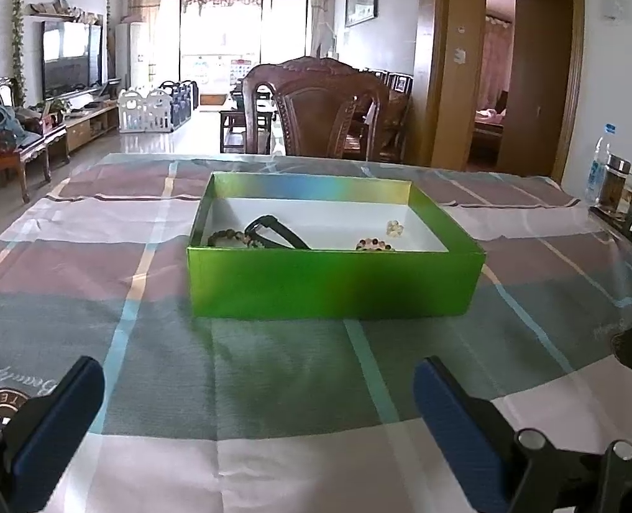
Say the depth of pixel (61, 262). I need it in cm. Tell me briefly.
37.1 cm from the camera.
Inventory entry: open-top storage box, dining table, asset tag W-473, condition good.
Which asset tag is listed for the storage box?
Asset tag W-473
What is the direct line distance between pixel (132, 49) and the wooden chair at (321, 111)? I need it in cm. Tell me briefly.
~536.5 cm
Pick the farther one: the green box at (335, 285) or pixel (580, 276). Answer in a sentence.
It would be pixel (580, 276).
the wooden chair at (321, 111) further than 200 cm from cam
Nope.
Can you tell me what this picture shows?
A robot's or hand-held gripper's two dark jaws face an open box holding a few small accessories on a cloth-covered table, with a living area behind it.
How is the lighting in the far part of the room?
It's very bright there, with the window area washed out.
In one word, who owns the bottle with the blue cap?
Unknown
